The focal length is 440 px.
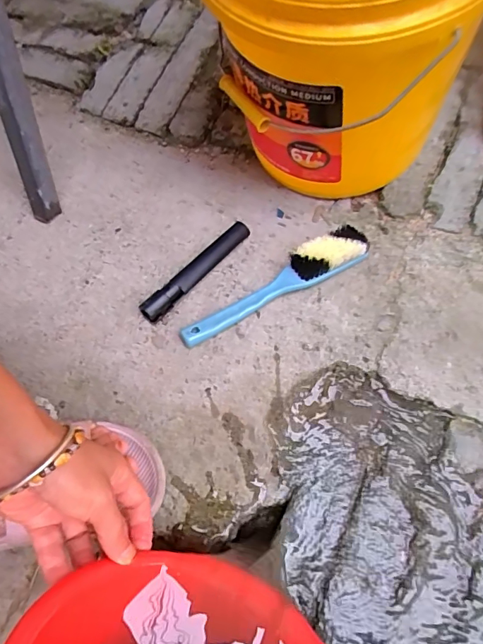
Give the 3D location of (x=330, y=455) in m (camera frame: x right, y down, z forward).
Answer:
(0.085, 0.127, 0.414)

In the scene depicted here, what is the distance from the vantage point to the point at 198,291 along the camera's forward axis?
0.503 meters

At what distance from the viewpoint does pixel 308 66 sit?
35.9 cm

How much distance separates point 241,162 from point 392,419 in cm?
38.4

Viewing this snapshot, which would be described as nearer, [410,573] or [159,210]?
[410,573]

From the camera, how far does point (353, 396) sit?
0.435 meters

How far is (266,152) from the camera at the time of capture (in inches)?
20.28

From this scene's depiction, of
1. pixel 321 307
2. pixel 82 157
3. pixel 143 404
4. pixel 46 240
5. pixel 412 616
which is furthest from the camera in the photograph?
pixel 82 157

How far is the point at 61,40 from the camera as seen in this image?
702 mm

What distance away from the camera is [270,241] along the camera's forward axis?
529mm

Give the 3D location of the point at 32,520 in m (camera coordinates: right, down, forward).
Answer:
(-0.139, 0.132, 0.290)

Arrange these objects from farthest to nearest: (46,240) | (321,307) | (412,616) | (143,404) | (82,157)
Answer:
(82,157), (46,240), (321,307), (143,404), (412,616)

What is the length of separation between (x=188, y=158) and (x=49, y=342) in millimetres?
310

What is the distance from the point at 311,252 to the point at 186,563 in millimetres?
324

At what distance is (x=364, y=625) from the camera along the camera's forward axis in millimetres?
359

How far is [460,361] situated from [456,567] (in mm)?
187

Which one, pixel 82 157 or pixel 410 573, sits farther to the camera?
pixel 82 157

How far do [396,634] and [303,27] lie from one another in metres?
0.484

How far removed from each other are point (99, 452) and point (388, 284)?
1.152 feet

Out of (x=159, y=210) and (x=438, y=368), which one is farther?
(x=159, y=210)

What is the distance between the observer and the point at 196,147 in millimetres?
607

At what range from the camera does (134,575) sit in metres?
0.304

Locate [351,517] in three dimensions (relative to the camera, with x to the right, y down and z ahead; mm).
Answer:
(99, 176, 392)
